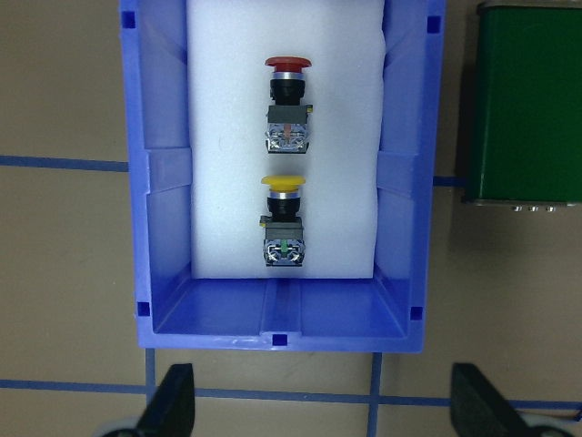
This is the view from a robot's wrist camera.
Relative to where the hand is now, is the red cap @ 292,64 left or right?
Relative to the gripper, the red cap @ 292,64 is on the left.
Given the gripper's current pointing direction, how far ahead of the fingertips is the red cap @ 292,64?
The along-axis distance from the fingertips to the red cap @ 292,64 works out to 0.196m.
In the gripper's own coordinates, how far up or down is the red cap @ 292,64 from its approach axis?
The gripper's vertical error to the red cap @ 292,64, expressed in its own frame, is 0.161m up.
